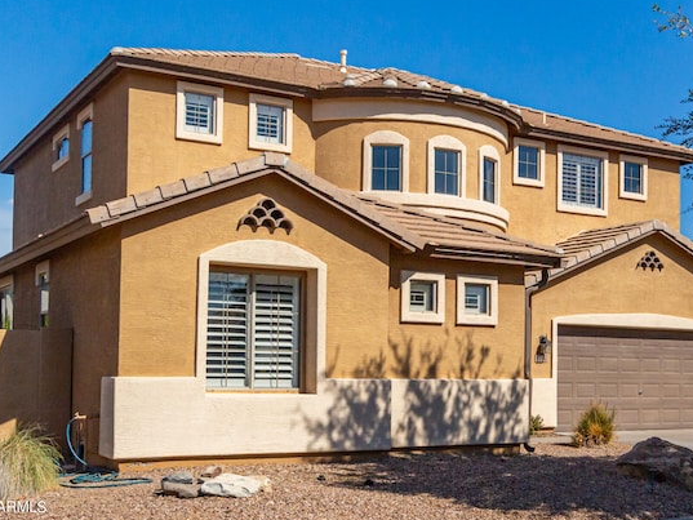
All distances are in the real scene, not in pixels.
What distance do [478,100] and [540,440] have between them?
7.48m

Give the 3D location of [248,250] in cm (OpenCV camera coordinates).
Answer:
(-148, -14, 1489)

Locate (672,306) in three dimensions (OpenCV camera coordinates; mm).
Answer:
(7851, 1117, 23550)

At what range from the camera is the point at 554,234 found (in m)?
24.2

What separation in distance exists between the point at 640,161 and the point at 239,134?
11.4m

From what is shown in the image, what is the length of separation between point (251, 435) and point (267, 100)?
8.50m

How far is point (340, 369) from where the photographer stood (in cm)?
1557

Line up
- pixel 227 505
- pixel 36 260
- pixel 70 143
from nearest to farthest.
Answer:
pixel 227 505, pixel 36 260, pixel 70 143

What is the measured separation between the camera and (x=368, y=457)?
51.7 feet

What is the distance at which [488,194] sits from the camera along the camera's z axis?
22.2 m

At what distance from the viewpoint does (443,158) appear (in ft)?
70.2

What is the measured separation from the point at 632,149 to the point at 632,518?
51.6 feet

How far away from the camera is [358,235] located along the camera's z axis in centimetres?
1594

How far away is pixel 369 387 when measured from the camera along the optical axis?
15.8m

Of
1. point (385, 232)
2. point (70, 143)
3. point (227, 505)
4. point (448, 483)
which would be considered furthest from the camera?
point (70, 143)

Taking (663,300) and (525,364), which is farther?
(663,300)

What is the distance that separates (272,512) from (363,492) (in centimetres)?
190

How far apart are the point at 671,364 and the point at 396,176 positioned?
27.6ft

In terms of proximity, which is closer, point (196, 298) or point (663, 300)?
point (196, 298)

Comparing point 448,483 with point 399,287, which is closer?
point 448,483

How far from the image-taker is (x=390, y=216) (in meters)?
18.0

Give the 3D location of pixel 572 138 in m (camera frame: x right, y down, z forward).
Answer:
(5.59, -3.00, 24.27)

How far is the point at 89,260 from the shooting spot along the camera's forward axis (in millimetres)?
15589
